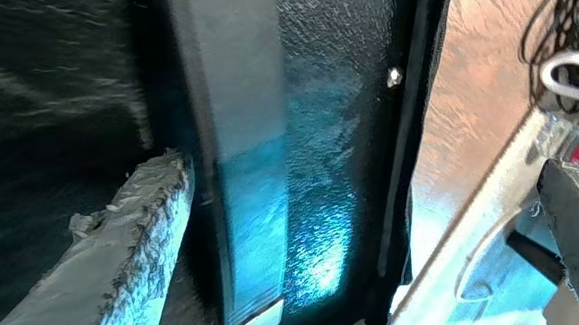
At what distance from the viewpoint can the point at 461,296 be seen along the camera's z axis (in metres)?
0.791

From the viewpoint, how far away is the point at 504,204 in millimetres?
703

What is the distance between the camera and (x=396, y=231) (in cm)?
48.2

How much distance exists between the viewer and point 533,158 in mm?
674

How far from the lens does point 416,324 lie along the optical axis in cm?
72.7

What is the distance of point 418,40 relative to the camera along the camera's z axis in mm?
366

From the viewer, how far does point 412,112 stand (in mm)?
397

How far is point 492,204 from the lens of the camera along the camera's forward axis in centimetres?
67.8
